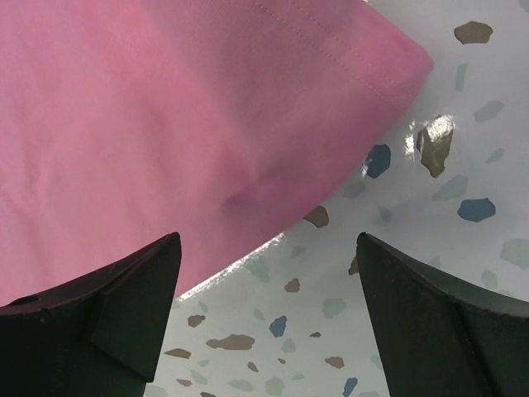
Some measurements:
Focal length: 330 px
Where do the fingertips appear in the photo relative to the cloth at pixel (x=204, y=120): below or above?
below
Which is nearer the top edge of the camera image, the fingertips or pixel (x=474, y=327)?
the fingertips
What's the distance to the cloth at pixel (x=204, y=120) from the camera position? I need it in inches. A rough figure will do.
6
